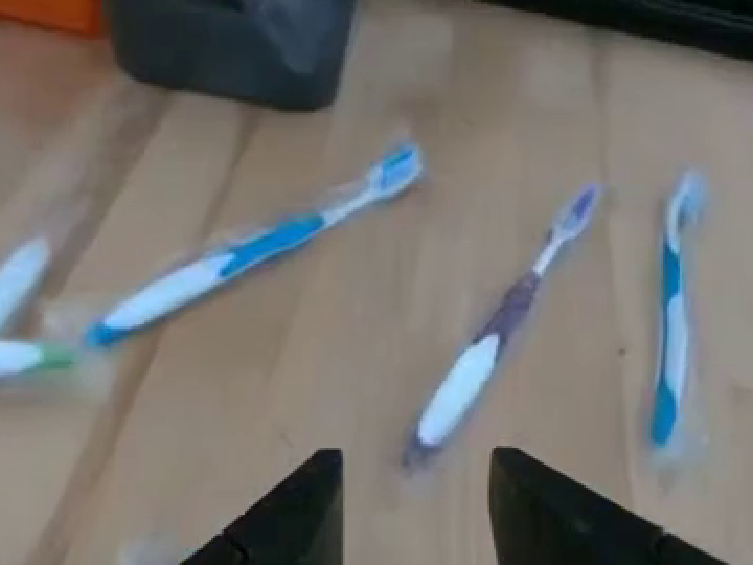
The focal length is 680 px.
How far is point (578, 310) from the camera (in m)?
0.304
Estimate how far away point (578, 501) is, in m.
0.083
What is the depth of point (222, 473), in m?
0.232
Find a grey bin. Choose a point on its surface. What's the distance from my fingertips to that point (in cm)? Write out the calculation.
Where the fingertips would meet: at (416, 475), depth ~ 10.9 cm
Grey bin: at (193, 44), depth ~ 34.0 cm
Forward = object depth - fingertip depth = 34.0 - 10.9 = 23.1 cm
Right of the fingertips ~ -9.1 cm
Down from the fingertips ~ -17.8 cm
Total distance = sqrt(forward**2 + right**2 + down**2) = sqrt(23.1**2 + (-9.1)**2 + (-17.8)**2) = 30.5 cm
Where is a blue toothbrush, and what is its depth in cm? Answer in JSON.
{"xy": [687, 201], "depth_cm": 36.3}
